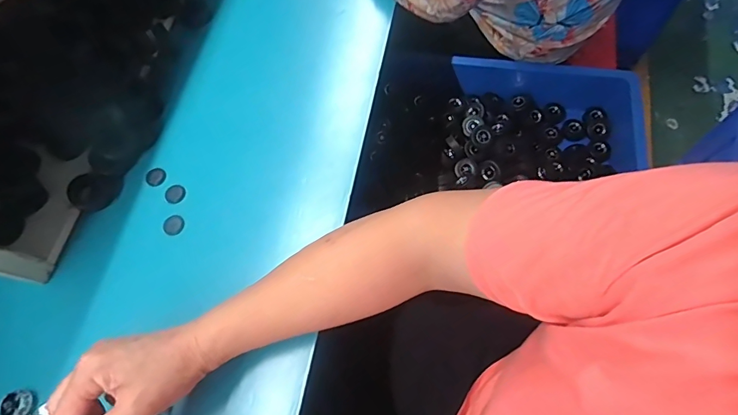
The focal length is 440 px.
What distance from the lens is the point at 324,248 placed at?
359mm

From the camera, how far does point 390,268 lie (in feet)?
1.156

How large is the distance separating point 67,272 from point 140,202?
0.316ft

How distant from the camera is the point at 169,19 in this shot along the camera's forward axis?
0.559 m

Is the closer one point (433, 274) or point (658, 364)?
point (658, 364)

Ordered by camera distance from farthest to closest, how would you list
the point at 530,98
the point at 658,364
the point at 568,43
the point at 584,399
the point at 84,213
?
1. the point at 530,98
2. the point at 568,43
3. the point at 84,213
4. the point at 584,399
5. the point at 658,364

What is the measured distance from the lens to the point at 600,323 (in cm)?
23.9

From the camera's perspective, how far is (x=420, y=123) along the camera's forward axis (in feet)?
2.460

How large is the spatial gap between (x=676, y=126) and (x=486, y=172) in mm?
1038

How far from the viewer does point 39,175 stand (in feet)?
1.549

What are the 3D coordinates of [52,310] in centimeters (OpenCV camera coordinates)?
(-31.4, 10.2, 45.0)

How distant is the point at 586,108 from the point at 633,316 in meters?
0.643

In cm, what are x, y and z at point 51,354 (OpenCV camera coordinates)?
(-30.1, 14.0, 43.0)

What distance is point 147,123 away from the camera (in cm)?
50.3

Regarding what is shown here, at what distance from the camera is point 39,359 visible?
0.428 m

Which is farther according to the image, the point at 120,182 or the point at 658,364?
the point at 120,182

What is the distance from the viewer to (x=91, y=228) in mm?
470

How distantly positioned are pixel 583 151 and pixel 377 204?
366 millimetres

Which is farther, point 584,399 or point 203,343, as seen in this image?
point 203,343

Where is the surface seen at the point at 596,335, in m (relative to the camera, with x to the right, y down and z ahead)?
(0.128, 0.072, 0.241)

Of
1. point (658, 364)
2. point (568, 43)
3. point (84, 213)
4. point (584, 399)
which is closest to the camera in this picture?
point (658, 364)

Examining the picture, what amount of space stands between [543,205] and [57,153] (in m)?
0.504

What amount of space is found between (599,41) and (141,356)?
0.940 metres
